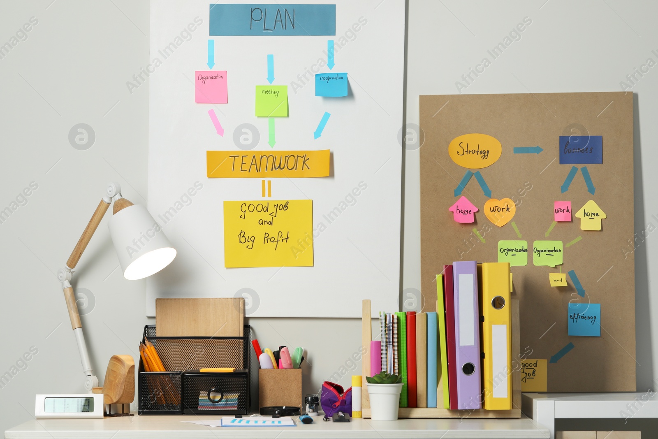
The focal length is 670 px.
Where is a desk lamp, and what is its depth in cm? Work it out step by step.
Location: (134, 266)
Opposite edges: (107, 412), (120, 187)
Span in pixels = sqrt((120 - 107)^2 + (412 - 187)^2) = 225 px
Physical span: about 50.8 cm
Distance from the camera = focal length * physical span / span in pixels = 670 * 50.8 / 225 = 151.3 cm
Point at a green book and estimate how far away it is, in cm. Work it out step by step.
Location: (441, 339)
Opposite edges: (439, 274), (446, 407)
Span in pixels = sqrt((446 - 439)^2 + (407 - 274)^2) = 133 px
Physical span: about 28.6 cm
Distance from the camera = focal length * physical span / span in pixels = 670 * 28.6 / 133 = 144.1 cm
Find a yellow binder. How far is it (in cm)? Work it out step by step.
Location: (496, 334)
Opposite edges: (495, 263), (497, 409)
Span in pixels = sqrt((497 - 495)^2 + (409 - 263)^2) = 146 px
Physical span: about 30.4 cm
Distance from the camera = focal length * physical span / span in pixels = 670 * 30.4 / 146 = 139.5 cm
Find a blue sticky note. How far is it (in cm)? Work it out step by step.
Location: (271, 19)
Opposite edges: (210, 19), (334, 19)
Span in pixels = 334 - 210 = 124 px
Physical span: about 31.1 cm
Distance from the camera = focal length * physical span / span in pixels = 670 * 31.1 / 124 = 168.0 cm
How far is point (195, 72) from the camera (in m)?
1.664
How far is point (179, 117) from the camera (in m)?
1.658
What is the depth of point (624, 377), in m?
1.584
